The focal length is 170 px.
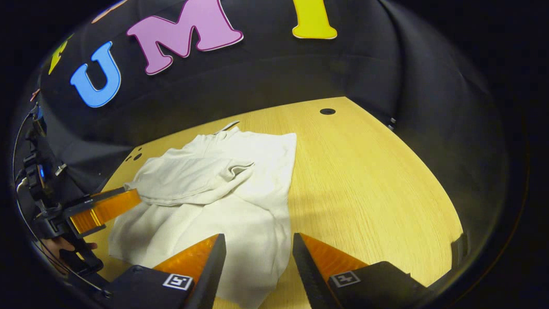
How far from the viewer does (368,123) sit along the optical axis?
185mm

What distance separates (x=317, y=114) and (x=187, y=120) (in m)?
0.22

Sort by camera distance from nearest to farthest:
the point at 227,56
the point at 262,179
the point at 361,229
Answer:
the point at 361,229 → the point at 262,179 → the point at 227,56

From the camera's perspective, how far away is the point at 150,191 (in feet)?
0.50

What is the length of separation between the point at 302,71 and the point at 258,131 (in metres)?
0.13

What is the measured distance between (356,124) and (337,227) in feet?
0.48

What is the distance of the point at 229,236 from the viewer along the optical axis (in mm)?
99

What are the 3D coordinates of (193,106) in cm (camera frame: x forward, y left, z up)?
(24.9, 13.4, 9.5)

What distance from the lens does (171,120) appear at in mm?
263

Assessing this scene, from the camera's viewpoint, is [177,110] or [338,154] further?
[177,110]

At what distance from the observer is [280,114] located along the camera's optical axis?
0.25 m

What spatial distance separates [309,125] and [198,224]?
0.579 feet

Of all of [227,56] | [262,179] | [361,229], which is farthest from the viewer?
[227,56]

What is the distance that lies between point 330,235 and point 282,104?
24.7cm

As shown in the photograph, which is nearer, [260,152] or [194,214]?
[194,214]

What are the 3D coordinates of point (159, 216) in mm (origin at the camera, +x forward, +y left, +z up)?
(120, 108, -66)

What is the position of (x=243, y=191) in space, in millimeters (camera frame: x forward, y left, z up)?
(129, 25, -34)

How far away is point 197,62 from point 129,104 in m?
0.15

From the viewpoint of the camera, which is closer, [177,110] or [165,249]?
[165,249]

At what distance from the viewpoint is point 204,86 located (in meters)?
0.22

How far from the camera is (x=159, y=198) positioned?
5.38 inches

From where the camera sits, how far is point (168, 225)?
105 mm

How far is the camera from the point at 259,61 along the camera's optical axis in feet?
0.67
